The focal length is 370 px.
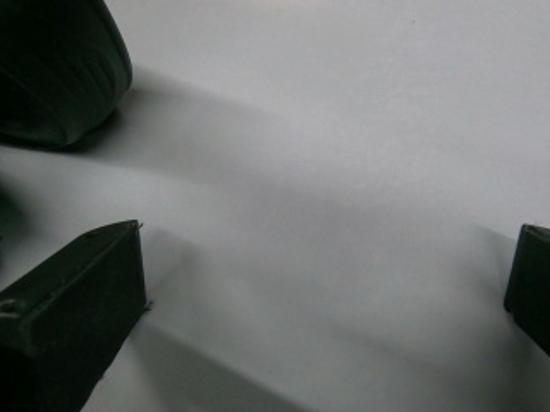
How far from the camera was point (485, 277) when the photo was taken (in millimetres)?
105

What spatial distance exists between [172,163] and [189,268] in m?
0.037

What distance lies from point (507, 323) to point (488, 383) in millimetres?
17

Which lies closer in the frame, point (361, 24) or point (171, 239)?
point (171, 239)

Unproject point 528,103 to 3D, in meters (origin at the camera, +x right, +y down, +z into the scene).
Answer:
(0.090, -0.036, 0.128)

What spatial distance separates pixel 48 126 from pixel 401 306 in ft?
0.375

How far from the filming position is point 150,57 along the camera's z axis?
0.143 metres

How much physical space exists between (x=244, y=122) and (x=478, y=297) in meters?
0.090

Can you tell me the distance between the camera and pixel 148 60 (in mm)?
142

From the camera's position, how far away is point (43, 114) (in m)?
0.105

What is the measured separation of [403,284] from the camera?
0.106 m

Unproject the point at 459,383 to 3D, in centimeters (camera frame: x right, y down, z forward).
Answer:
(4.8, 4.6, 9.6)

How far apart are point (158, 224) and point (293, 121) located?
56 millimetres

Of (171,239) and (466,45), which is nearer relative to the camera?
(171,239)

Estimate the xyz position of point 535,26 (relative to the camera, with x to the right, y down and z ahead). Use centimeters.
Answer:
(10.4, -7.2, 14.5)

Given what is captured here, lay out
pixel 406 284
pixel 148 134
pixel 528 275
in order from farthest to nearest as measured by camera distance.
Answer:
pixel 148 134 > pixel 406 284 > pixel 528 275

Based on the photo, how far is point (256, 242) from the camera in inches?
4.37

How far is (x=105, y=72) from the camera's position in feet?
0.350

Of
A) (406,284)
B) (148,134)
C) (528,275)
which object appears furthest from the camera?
(148,134)

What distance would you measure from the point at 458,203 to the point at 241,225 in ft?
0.221

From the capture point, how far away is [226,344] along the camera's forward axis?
100mm

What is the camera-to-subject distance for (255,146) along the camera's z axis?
123 mm
